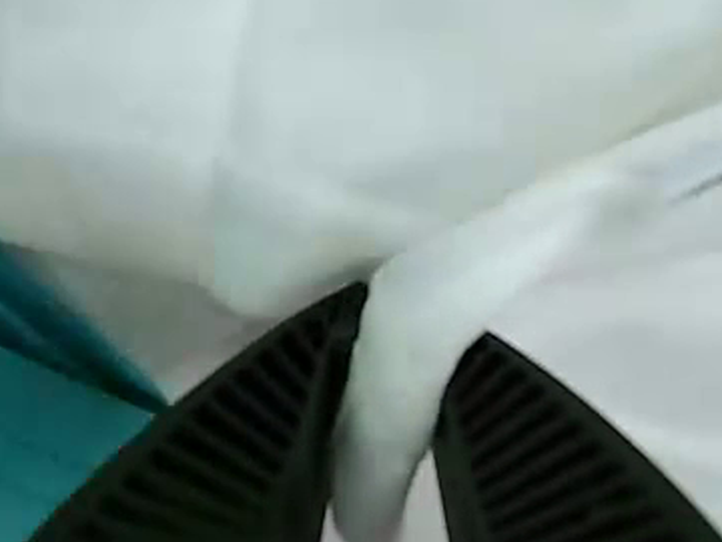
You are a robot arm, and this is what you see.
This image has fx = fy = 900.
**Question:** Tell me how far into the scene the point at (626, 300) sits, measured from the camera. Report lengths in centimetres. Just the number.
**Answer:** 15.9

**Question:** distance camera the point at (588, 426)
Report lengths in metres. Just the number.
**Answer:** 0.110

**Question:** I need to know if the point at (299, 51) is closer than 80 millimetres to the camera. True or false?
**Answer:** False.

